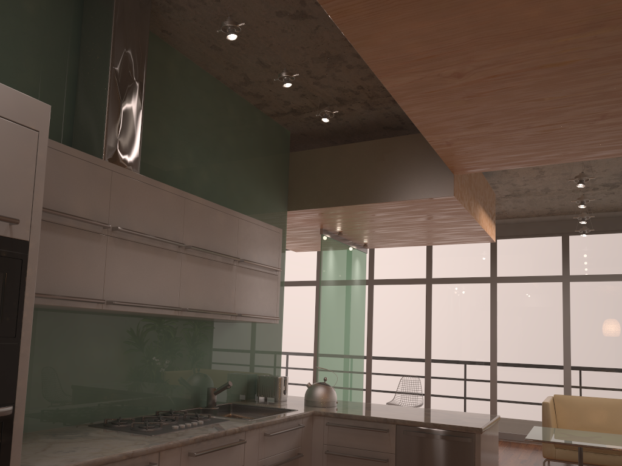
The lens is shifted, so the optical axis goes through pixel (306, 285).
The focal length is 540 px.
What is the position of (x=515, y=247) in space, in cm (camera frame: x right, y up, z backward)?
(322, 57, -828)

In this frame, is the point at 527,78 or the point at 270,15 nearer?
the point at 527,78

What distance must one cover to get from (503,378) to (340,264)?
364 cm

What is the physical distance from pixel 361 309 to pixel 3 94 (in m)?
5.30

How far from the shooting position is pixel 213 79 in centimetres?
411

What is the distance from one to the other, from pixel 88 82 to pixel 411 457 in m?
3.01

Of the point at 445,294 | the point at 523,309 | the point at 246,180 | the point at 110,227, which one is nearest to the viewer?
the point at 110,227

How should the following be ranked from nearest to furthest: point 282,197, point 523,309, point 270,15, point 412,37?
1. point 412,37
2. point 270,15
3. point 282,197
4. point 523,309

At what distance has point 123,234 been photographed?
279cm

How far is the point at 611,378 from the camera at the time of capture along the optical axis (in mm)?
7501

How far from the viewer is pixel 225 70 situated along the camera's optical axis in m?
4.00

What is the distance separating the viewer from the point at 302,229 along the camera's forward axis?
19.4 feet

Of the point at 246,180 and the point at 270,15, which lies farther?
the point at 246,180

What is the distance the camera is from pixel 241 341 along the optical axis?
14.4 feet

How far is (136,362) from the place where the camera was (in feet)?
11.1

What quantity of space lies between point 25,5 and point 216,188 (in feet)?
5.61

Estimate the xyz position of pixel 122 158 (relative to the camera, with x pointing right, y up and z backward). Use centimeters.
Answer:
(-100, 69, -291)

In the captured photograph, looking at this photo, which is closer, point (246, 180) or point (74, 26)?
point (74, 26)

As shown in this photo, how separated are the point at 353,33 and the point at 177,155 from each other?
174 centimetres

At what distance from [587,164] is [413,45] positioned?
4.15 metres

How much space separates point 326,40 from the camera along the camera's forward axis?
11.7ft

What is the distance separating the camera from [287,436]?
3610mm

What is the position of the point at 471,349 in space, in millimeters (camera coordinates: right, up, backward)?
(2586, -1020, -8428)
